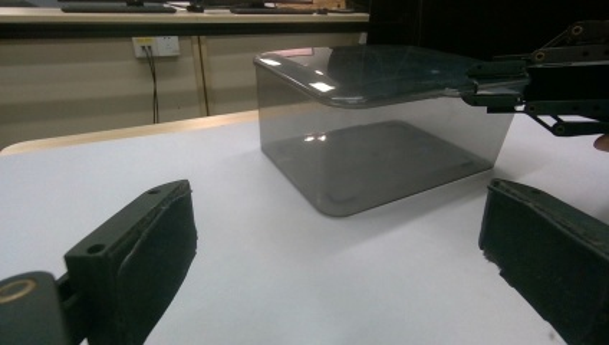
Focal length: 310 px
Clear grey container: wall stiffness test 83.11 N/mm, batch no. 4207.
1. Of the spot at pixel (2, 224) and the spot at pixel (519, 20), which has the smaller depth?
The spot at pixel (2, 224)
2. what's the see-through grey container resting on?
It's resting on the white tabletop.
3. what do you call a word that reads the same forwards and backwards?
It's called a palindrome.
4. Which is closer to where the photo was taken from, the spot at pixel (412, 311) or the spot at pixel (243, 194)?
The spot at pixel (412, 311)
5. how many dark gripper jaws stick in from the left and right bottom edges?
Two
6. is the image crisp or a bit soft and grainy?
A bit soft and grainy
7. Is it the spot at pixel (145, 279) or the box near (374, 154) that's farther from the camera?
The box near (374, 154)
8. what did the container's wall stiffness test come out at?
83.11 N/mm
